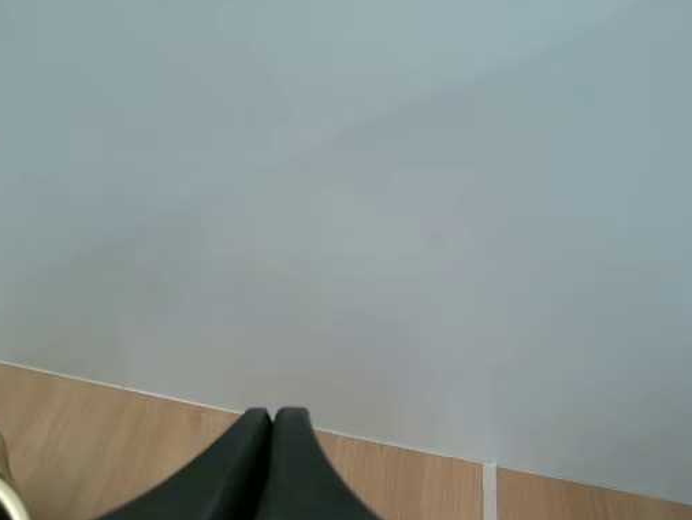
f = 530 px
(1) From the camera, how far is point (283, 305)? No need to be exact.
Solution: 377 mm.
(2) How far off is point (285, 93) from whoever took this picture? No need to be exact.
Solution: 268 mm.
(3) Find the distance between point (261, 307) and the camera. No need to be exact.
Solution: 382 mm.
(4) From this vantage point, how far off is point (238, 314)? No need to be exact.
Solution: 391 mm.
